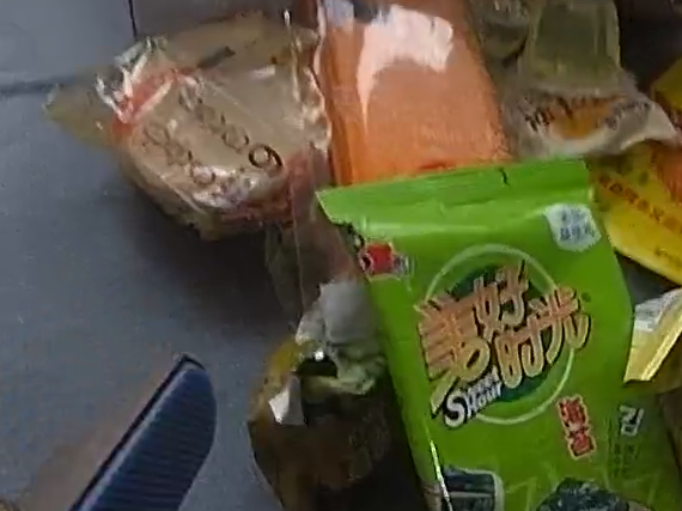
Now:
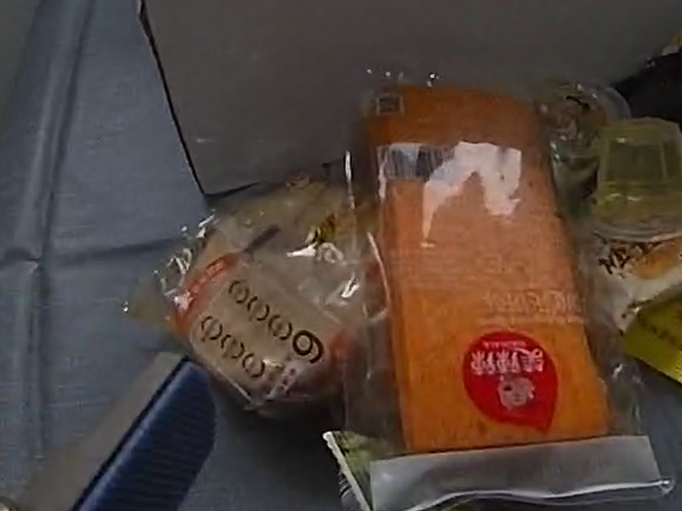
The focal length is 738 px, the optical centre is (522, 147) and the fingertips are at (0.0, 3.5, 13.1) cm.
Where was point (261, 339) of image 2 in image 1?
[213, 148]
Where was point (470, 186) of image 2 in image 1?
[407, 33]
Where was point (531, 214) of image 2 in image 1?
[464, 66]
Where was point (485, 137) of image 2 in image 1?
out of view
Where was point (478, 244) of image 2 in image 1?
[414, 87]
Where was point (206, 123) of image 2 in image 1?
out of view
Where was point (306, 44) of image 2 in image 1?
out of view
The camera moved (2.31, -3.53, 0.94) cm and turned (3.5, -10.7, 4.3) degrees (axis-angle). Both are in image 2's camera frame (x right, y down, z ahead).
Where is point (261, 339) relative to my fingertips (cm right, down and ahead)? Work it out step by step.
In image 1: (213, 148)
Lens distortion: too large to triangulate
Depth by eye ≈ 20.1 cm
Right of the camera ≈ -7.6 cm
Down from the camera ≈ 5.6 cm
From the fingertips = (right, down, depth) − fingertips = (-7.6, 5.6, 20.1) − (0.0, 3.5, 13.1) = (-7.6, 2.1, 7.0) cm
Between the fingers? no
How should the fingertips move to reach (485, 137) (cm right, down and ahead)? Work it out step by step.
In image 1: out of view, so can't triangulate
Depth by eye ≈ 24.0 cm
Right of the camera = (x − centre x) × depth ÷ focal length = (485 − 522) × 24.0 ÷ 738 = -1.2 cm
Down from the camera = (y − centre y) × depth ÷ focal length = (137 − 147) × 24.0 ÷ 738 = -0.3 cm
From the fingertips = (right, down, depth) − fingertips = (-1.2, -0.3, 24.0) − (0.0, 3.5, 13.1) = (-1.2, -3.8, 10.9) cm
Between the fingers? no
